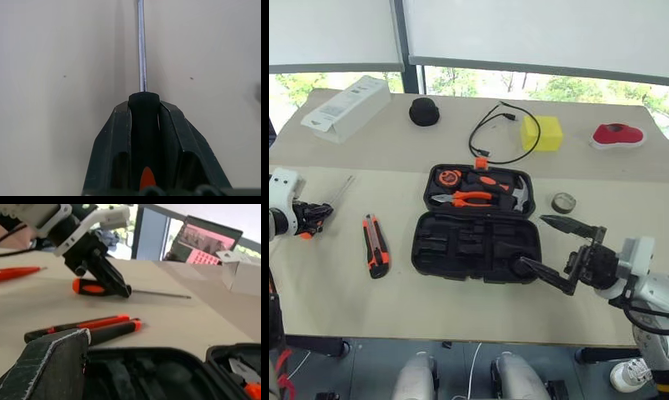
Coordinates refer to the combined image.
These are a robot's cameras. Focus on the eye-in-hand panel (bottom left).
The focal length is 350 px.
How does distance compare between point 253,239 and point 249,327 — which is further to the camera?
point 253,239

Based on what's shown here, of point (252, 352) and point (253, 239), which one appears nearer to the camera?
point (252, 352)

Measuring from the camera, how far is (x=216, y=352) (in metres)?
0.363

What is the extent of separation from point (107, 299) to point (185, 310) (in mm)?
118

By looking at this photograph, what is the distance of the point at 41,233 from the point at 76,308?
103 mm

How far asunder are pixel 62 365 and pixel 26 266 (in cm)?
55.4

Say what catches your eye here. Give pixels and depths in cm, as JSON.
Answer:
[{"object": "little orange tester screwdriver", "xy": [13, 274], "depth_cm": 53.6}]

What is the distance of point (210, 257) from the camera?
3.520 feet

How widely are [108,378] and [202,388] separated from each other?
0.268 ft

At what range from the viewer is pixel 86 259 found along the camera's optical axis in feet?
1.611

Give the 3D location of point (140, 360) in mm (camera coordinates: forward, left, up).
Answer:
(320, -10, -53)

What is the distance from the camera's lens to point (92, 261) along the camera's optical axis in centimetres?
49.1

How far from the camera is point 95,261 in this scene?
1.613 ft

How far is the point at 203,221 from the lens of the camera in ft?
3.653

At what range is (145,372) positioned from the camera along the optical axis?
31.1 centimetres

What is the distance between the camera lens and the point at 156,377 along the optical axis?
31.5cm

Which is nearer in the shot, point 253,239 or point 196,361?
point 196,361

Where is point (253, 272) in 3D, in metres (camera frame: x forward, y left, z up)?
(0.641, -0.229, 0.056)
